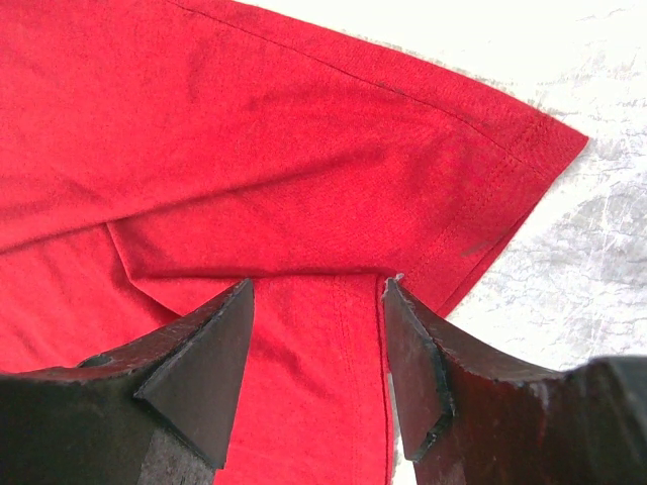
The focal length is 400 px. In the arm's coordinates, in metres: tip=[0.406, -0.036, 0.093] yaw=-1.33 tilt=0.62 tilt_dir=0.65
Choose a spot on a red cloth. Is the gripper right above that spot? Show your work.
Red cloth: at (194, 146)
Spot straight below the gripper: (362, 231)
Error right in the image: about -0.100 m
Error up in the image: about 0.044 m
Image right, in the arm's axes = (cos(yaw), sin(yaw)) = (cos(-1.33), sin(-1.33)) = (0.238, -0.971)
Image up, in the arm's axes = (-sin(yaw), cos(yaw)) = (0.971, 0.238)
Move = error right * image right + error up * image up = -0.100 * (0.238, -0.971) + 0.044 * (0.971, 0.238) = (0.019, 0.108) m
New position = tip + move = (0.406, -0.036) + (0.019, 0.108) = (0.425, 0.072) m
Length of the move = sqrt(0.019^2 + 0.108^2) = 0.110 m
Lined up (within 0.02 m)? 0.110 >= 0.02, so no
